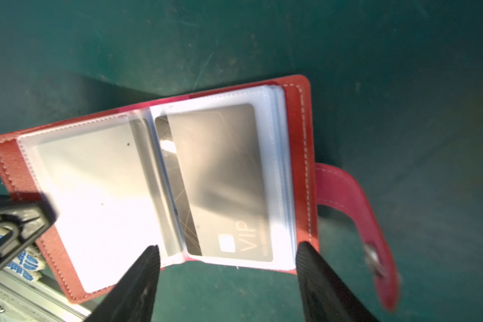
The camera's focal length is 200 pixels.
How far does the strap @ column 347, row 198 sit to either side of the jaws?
0.056 m right

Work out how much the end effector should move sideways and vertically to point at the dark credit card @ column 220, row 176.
0.004 m left and 0.029 m up

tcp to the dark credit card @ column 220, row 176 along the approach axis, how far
~0.023 m

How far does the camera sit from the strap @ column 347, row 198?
~0.097 m

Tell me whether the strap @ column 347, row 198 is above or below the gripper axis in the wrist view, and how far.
0.024 m up

